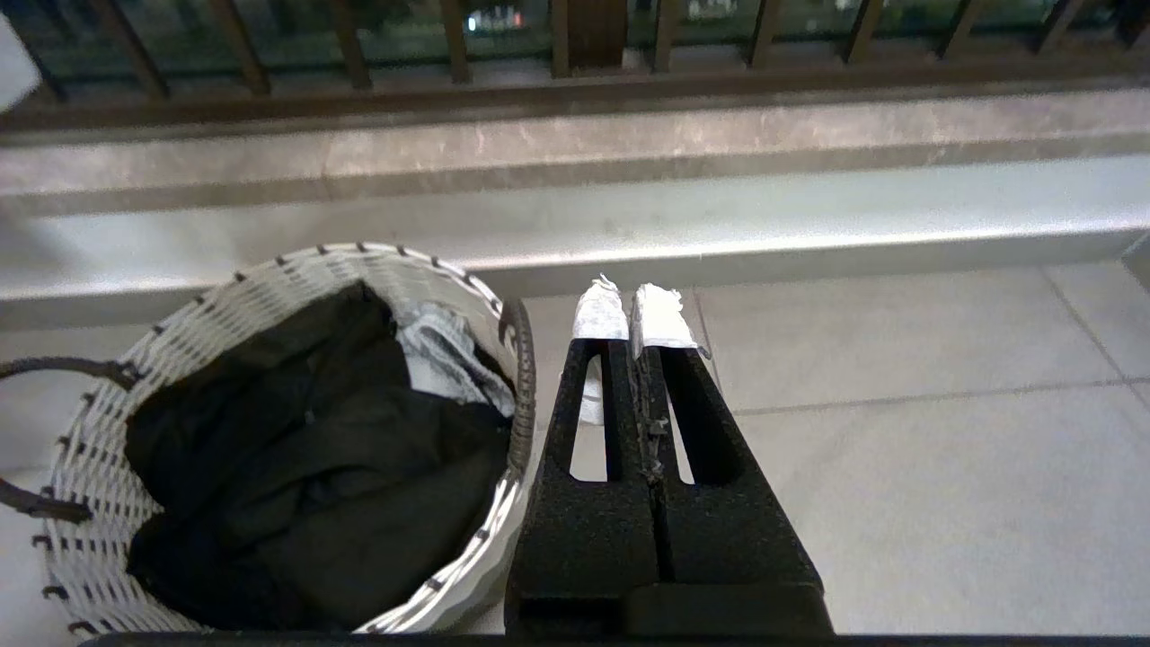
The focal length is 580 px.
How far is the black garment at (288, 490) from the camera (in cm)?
46.2
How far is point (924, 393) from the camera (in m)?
0.878
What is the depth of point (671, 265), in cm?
101.0
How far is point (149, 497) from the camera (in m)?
0.537
